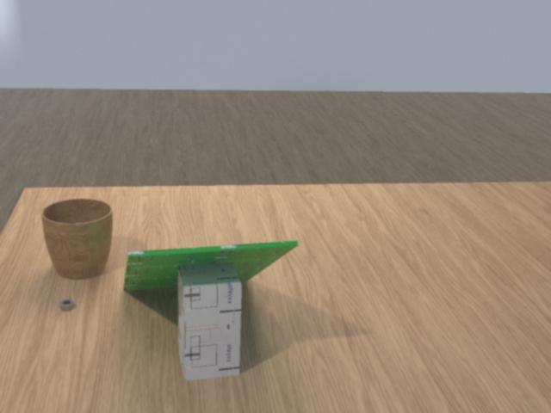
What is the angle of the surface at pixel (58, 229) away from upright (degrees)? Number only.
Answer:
1
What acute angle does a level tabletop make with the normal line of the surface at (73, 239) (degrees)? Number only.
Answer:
3
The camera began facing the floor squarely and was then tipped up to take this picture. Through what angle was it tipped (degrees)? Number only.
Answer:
68
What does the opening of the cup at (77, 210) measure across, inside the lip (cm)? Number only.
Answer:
7.2
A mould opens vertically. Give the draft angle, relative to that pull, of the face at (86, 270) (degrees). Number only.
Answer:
17
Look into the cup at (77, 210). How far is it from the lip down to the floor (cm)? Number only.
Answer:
7.0
